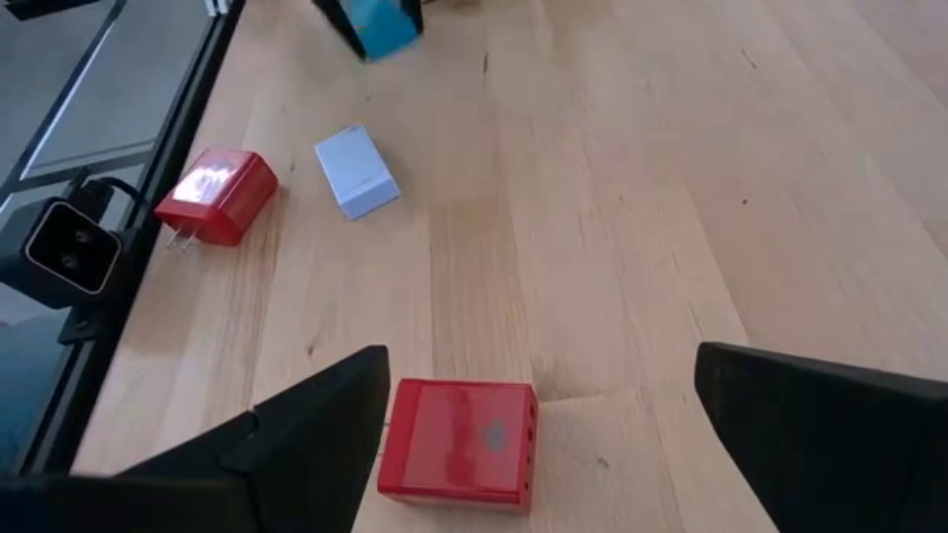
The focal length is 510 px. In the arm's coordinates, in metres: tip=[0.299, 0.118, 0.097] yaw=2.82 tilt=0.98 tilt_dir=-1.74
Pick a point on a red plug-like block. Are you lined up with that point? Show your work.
Red plug-like block: at (459, 447)
Going straight down, the gripper lands at: (591, 487)
Gap right in the picture ~ -0.046 m
Gap up in the picture ~ 0.011 m
Picture right, in the arm's axes = (cos(yaw), sin(yaw)) = (cos(2.82), sin(2.82)) = (-0.949, 0.316)
Picture up, in the arm's axes = (-sin(yaw), cos(yaw)) = (-0.316, -0.949)
Move = gap right * picture right + gap up * picture up = -0.046 * (-0.949, 0.316) + 0.011 * (-0.316, -0.949) = (0.040, -0.025) m
Target = tip + move = (0.299, 0.118) + (0.040, -0.025) = (0.339, 0.093) m
Distance to move = sqrt(0.040**2 + (-0.025)**2) = 0.047 m
Lined up (within 0.02 m)? 0.047 >= 0.02, so no
